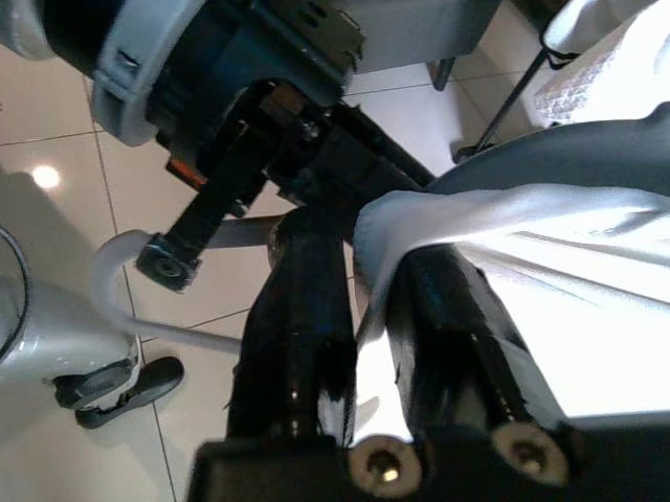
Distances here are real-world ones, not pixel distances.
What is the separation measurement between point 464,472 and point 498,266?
4.9cm

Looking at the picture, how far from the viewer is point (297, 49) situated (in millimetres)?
102

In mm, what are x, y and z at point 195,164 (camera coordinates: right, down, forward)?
(-40, -24, 122)

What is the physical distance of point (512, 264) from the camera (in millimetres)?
96

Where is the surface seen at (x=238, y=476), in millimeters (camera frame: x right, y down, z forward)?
(-14, 33, 59)

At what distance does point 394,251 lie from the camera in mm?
77

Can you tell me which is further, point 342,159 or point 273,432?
point 342,159

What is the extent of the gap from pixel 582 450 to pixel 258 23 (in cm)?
10.7

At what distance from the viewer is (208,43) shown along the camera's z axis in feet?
0.329

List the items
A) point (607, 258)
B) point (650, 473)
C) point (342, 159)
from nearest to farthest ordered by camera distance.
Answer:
point (650, 473)
point (607, 258)
point (342, 159)

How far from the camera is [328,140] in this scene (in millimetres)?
127

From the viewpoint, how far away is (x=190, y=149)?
4.66 inches

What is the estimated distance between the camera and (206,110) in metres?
0.110

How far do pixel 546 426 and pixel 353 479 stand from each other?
3.2cm

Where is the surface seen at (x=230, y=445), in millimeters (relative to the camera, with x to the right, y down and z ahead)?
(-15, 30, 62)

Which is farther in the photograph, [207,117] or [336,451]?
[207,117]

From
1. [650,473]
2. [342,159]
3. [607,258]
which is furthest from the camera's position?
[342,159]

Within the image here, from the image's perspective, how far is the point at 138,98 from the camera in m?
0.107

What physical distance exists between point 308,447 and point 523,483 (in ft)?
0.105

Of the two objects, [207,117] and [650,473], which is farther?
[207,117]

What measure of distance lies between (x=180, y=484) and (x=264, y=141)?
0.805 metres

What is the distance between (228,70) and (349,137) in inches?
1.59

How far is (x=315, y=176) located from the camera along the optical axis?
13.1cm
